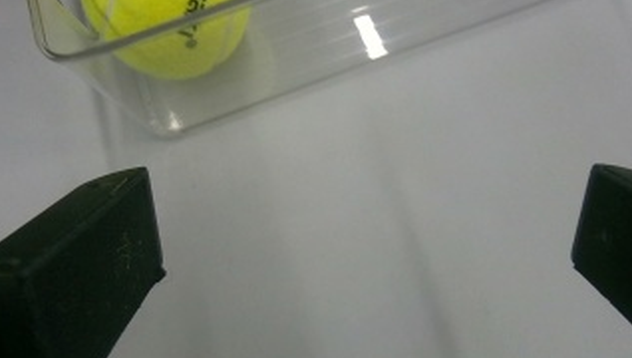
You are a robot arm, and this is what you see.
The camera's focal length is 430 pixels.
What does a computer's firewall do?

Filters network traffic to block unwanted connections

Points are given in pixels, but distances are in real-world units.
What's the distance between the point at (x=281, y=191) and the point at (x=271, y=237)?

2.2 cm

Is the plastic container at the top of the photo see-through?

Yes, the container is made of clear plastic.

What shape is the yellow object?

Round, like a sphere

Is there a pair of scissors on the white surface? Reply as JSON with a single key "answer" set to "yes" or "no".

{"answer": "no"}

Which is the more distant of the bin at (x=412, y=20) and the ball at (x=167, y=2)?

the bin

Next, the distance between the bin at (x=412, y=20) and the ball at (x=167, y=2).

12.0 cm

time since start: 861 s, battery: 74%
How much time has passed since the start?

It has been 861 seconds since the start.

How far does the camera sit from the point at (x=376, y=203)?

19.7 cm

